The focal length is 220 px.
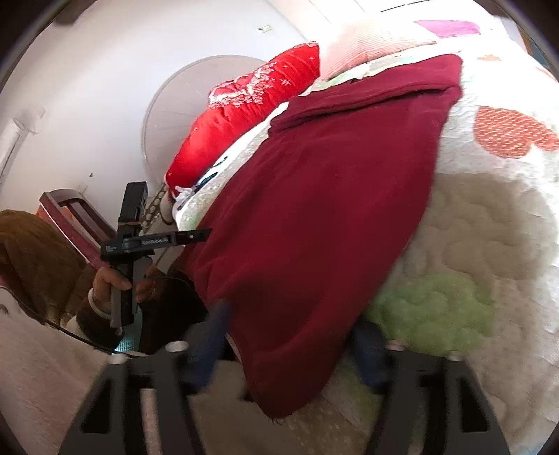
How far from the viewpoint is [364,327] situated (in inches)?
3.58

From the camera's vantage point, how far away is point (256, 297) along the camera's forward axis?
0.15m

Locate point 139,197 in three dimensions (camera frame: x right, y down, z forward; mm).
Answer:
(-197, -70, 249)

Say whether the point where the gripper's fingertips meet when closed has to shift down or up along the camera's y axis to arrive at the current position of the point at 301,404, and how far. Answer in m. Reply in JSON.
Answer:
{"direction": "down", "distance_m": 0.049}

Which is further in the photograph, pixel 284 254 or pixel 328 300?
pixel 284 254

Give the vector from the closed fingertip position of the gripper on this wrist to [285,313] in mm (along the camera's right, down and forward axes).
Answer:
(2, 4, 0)

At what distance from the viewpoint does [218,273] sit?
0.651ft

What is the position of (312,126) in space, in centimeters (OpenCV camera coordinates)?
(4.9, -18.7, 29.5)

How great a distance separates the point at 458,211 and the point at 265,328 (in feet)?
0.47

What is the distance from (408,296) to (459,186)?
85mm

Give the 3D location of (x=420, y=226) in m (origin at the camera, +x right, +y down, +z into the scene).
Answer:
(0.086, -0.013, 0.112)

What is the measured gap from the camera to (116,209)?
1258 mm

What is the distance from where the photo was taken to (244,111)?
63.1 centimetres

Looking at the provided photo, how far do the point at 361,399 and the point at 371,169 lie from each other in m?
0.16

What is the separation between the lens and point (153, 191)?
137.0 cm

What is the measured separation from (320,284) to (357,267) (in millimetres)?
24

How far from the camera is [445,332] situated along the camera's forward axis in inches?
2.88

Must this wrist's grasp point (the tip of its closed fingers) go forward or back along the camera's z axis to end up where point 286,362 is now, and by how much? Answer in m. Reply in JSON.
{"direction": "back", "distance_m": 0.024}

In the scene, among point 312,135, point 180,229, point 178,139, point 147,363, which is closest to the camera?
point 147,363

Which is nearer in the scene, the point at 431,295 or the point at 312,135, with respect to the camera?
the point at 431,295

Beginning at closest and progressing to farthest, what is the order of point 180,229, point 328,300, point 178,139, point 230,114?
point 328,300, point 180,229, point 230,114, point 178,139

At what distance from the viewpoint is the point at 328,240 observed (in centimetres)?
14.4

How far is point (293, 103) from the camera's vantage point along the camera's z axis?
424 millimetres

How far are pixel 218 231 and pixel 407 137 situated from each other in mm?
230

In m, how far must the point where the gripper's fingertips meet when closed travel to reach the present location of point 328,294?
0.03

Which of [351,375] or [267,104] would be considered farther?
[267,104]

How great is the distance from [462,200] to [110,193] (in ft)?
5.85
